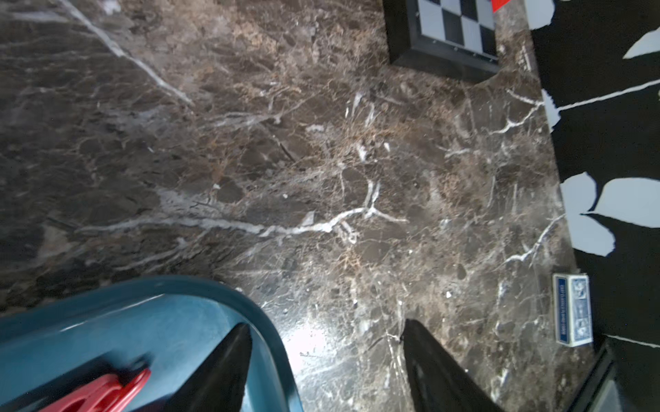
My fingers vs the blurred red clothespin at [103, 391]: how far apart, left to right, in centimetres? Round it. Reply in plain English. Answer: The lateral move that lines the hand up with the blurred red clothespin at [103, 391] is 10 cm to the left.
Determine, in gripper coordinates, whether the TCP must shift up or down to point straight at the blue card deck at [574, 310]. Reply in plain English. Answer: To aim directly at the blue card deck at [574, 310], the end effector must shift, in its own frame, down.
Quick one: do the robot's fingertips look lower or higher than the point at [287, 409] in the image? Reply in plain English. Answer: In the image, the robot's fingertips appear higher than the point at [287, 409].
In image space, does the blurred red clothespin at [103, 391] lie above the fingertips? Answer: No.
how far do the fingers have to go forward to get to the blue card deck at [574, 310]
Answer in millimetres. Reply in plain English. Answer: Along the gripper's pointing direction, the blue card deck at [574, 310] lies ahead of the fingertips by 164 mm.
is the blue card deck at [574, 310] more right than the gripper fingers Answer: Yes.
